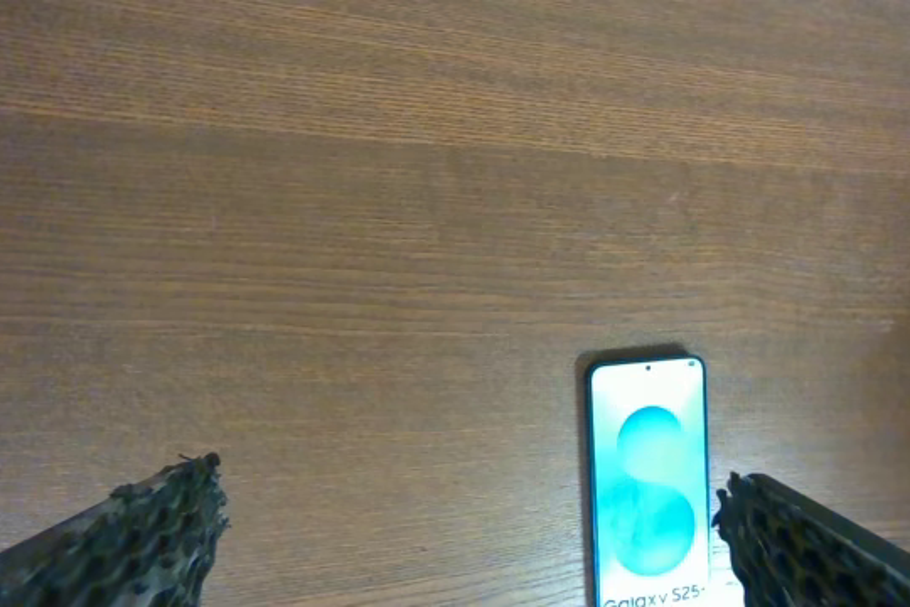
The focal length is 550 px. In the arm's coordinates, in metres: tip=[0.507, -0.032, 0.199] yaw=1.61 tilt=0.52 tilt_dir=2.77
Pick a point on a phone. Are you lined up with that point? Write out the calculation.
Phone: at (644, 393)
Spot straight below the gripper: (395, 372)
Gap right in the image ≈ 0.145 m
Gap up in the image ≈ -0.014 m
Image right, in the arm's axes = (cos(yaw), sin(yaw)) = (cos(1.61), sin(1.61)) = (-0.039, 0.999)
Image up, in the arm's axes = (-sin(yaw), cos(yaw)) = (-0.999, -0.039)
Move = gap right × image right + gap up × image up = 0.145 × (-0.039, 0.999) + (-0.014) × (-0.999, -0.039) = (0.008, 0.145) m
Target = tip + move = (0.507, -0.032) + (0.008, 0.145) = (0.515, 0.113) m
Length of the move = √(0.008² + 0.145²) = 0.145 m
Lined up (within 0.02 m)? 0.145 ≥ 0.02, so no
